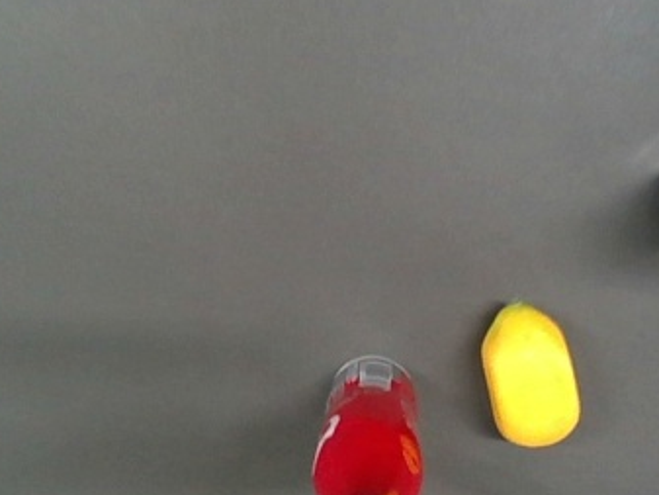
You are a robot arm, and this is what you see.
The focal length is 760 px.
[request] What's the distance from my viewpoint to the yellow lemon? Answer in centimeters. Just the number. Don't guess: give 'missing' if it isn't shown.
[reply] 40
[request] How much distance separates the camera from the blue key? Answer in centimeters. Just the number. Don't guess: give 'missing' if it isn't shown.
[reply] missing
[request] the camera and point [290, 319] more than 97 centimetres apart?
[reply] no
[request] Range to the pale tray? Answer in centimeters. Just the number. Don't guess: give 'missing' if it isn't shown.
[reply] missing
